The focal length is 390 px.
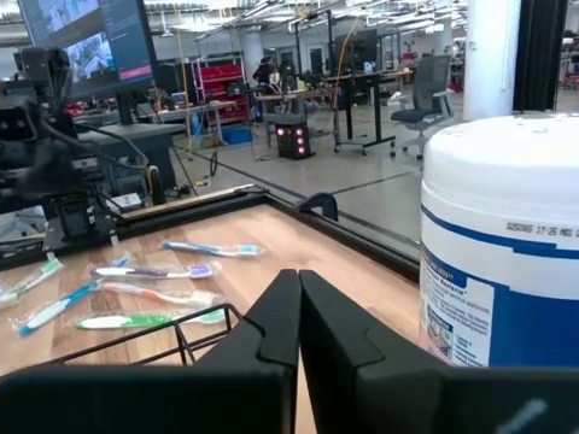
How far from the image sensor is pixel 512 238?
5.89 inches

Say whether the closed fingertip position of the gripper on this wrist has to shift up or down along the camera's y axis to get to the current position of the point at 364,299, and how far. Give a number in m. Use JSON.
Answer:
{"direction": "down", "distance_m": 0.075}

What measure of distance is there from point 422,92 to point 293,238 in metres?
4.112

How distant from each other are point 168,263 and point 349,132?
5.145 metres

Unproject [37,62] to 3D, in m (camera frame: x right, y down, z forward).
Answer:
(-0.421, -0.260, 0.622)

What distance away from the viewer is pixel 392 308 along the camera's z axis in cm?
43.1

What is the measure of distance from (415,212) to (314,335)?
3.204 meters

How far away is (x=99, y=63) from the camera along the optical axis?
1.083 m

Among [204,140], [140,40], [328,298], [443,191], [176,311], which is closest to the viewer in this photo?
[328,298]

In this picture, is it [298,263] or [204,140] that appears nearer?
[298,263]

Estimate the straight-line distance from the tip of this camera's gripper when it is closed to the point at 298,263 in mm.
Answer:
448

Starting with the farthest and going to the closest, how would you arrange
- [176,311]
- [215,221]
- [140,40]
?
[140,40]
[215,221]
[176,311]

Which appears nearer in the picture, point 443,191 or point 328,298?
point 328,298

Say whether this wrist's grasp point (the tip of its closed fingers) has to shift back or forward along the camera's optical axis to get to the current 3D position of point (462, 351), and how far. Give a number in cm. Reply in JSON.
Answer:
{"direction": "forward", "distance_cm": 6.9}

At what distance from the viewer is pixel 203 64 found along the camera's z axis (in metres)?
5.424

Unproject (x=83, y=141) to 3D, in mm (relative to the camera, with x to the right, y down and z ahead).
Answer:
(-266, -98, 487)

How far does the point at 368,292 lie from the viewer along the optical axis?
46.7 centimetres

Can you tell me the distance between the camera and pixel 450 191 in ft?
0.551

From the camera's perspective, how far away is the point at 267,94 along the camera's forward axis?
18.638ft

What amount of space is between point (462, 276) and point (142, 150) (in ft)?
3.745

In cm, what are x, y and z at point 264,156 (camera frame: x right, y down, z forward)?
(-35.6, -85.7, 552.5)

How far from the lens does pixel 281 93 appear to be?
5.631 m

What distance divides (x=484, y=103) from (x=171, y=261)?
6.535m

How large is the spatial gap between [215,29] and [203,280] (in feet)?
18.110

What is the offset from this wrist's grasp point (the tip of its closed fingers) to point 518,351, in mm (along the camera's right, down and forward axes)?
(88, 34, 52)

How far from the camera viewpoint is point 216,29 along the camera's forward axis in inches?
208.21

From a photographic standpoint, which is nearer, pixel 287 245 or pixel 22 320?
pixel 22 320
